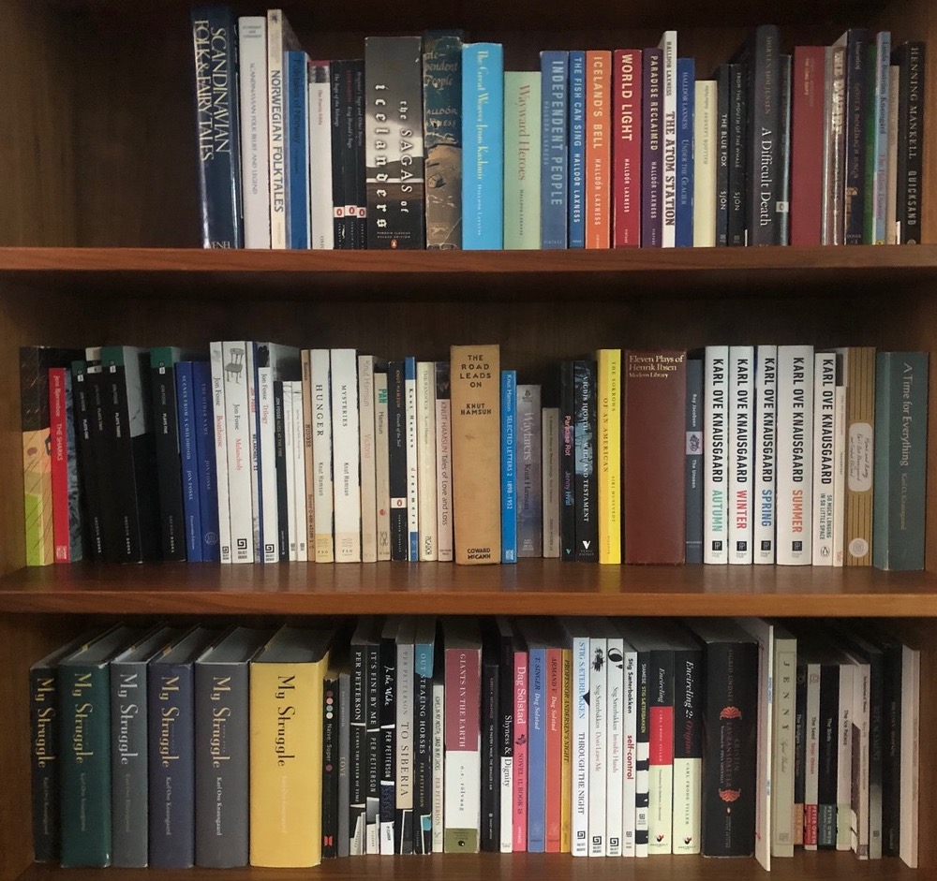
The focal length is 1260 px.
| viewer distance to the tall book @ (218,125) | 1.2 m |
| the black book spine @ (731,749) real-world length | 0.2 m |
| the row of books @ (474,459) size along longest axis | 0.9 m |
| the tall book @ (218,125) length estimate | 0.2 m |
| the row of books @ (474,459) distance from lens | 1.2 m |
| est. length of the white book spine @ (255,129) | 0.2 m |
